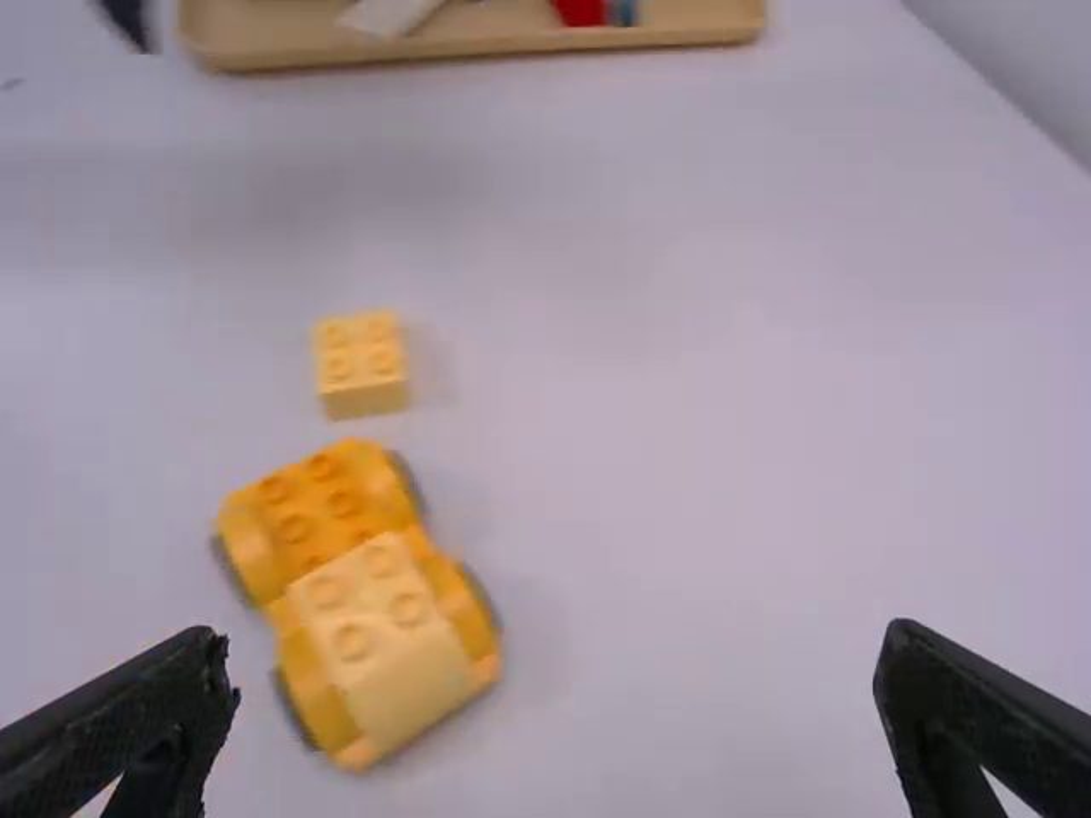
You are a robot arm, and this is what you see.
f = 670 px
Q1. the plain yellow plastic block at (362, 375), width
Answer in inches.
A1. 1.3 inches

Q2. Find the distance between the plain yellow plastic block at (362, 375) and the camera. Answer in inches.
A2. 9.8 inches

